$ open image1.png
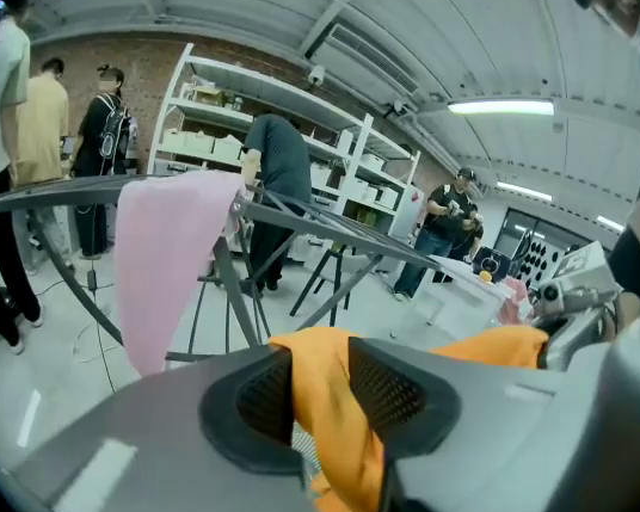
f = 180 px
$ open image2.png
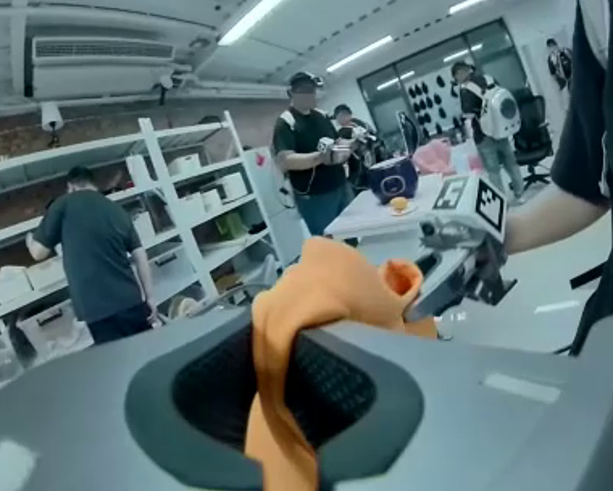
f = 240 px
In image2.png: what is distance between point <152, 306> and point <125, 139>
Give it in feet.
4.2 feet
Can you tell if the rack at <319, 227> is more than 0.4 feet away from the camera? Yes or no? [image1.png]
Yes
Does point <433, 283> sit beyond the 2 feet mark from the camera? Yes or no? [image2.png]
No
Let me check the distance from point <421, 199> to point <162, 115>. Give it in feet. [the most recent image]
9.2 feet
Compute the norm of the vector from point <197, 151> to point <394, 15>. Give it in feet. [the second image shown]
11.6 feet
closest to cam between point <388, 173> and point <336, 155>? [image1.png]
Point <336, 155>
